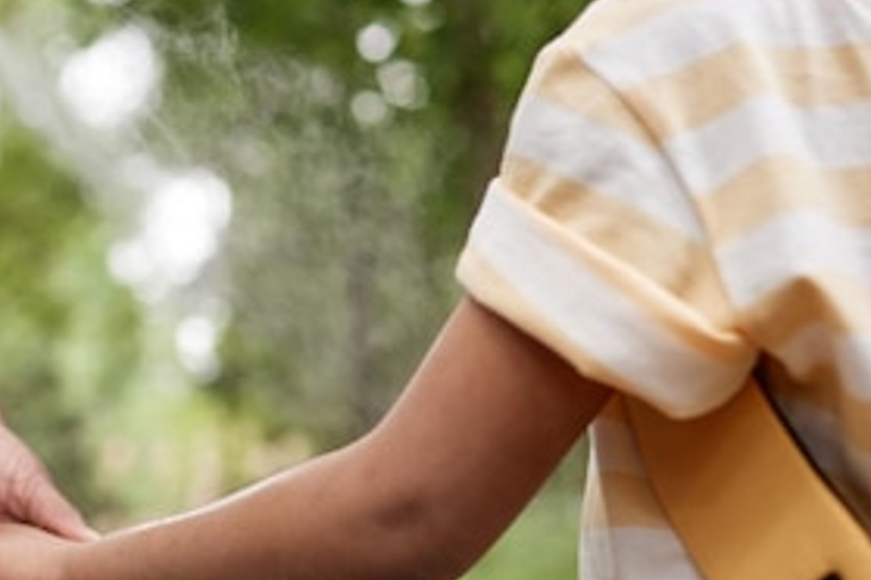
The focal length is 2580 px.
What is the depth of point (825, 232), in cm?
93.9
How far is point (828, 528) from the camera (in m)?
0.942
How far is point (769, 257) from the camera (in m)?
0.935
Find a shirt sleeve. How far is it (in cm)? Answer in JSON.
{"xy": [607, 235], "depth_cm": 95.4}
